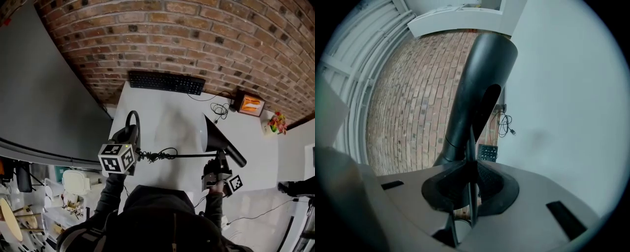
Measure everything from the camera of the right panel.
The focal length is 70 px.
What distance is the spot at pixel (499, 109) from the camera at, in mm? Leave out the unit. 502
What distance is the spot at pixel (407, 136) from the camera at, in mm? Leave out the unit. 494
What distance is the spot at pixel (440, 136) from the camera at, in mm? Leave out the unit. 502
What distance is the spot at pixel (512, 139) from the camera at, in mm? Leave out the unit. 301
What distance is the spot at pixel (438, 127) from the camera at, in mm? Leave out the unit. 504
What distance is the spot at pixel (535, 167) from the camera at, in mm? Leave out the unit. 153
